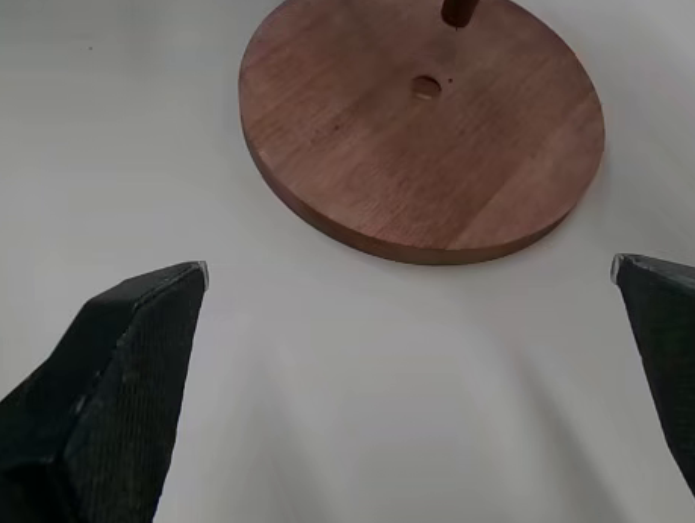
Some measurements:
Question: In this picture, how far from the camera is point 300,400? (in cm) Round it.
Answer: Approximately 17 cm

Question: From the camera's point of view, is point 471,56 more than 10 cm away?
Answer: Yes

Question: What is the distance between the camera and point 280,344? (in cm) Round it.
Answer: Approximately 18 cm

Question: Any idea how far point 300,400 is from point 373,407? (in cm) Round it.
Answer: Approximately 2 cm

